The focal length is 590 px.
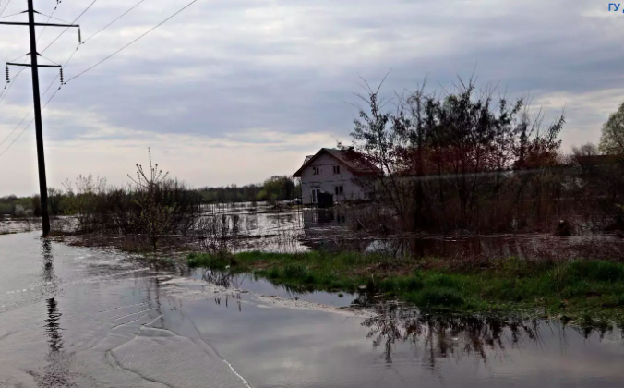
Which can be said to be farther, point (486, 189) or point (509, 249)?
point (486, 189)

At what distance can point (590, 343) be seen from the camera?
7.50 metres

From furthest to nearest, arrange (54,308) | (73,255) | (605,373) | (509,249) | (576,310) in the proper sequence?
(73,255)
(509,249)
(54,308)
(576,310)
(605,373)

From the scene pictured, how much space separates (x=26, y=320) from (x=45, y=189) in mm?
24042

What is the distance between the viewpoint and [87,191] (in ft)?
139

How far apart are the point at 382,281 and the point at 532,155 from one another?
1601cm

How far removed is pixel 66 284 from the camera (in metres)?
14.8

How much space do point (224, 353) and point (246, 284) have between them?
5.63m

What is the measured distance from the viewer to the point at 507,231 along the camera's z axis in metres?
21.6

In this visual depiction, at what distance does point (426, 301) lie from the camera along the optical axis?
9.97 m

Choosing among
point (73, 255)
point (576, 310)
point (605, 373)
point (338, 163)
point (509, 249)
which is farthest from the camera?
point (338, 163)

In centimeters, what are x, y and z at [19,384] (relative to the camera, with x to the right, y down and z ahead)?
(-335, 218, 680)

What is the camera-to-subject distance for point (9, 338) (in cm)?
916

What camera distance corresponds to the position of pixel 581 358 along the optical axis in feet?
22.7

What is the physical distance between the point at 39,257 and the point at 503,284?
17.9 metres

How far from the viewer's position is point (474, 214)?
2261 cm

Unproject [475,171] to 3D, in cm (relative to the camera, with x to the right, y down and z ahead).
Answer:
(649, -90, 2362)

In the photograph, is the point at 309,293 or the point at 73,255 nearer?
the point at 309,293

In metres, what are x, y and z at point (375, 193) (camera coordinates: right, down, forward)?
(2.77, -0.02, 26.08)

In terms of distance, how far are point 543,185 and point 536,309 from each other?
50.3ft

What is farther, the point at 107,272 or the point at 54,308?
the point at 107,272

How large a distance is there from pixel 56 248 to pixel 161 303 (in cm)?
1633

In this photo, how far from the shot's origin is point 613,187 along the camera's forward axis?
1845 cm
